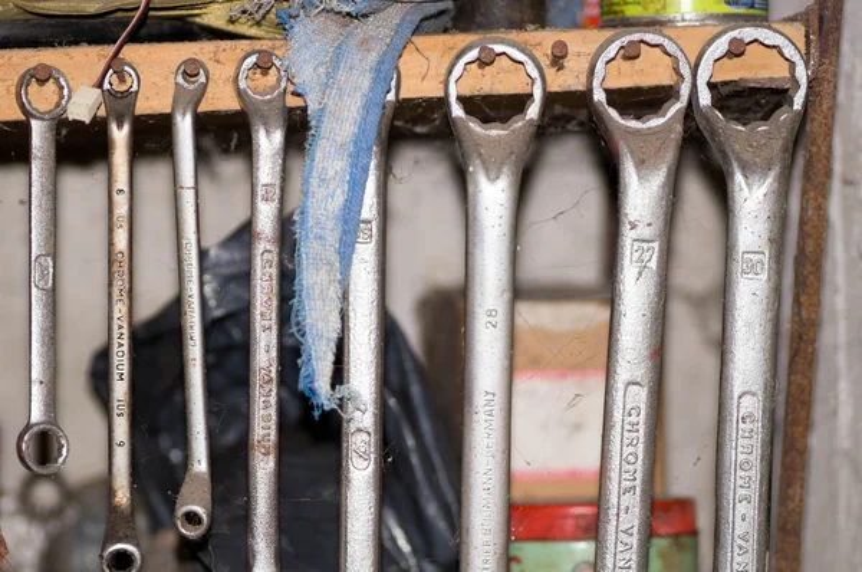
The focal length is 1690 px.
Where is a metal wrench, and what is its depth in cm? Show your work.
Location: (193, 303)
Edge pixels: (184, 62), (197, 536)
Span in pixels = √((197 − 184)² + (536 − 62)²) = 474 px
Actual span ≈ 19.6 cm
Depth = focal length × actual span ÷ span in pixels = 1690 × 19.6 ÷ 474 = 69.9 cm
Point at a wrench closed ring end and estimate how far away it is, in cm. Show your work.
Location: (749, 38)
Edge pixels: (696, 65), (803, 61)
Span in pixels = √((803 − 696)² + (65 − 61)²) = 107 px
Actual span ≈ 4.3 cm
Depth = focal length × actual span ÷ span in pixels = 1690 × 4.3 ÷ 107 = 67.9 cm
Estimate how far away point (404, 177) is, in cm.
86.5
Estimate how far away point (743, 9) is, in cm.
68.3
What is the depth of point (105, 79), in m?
0.685
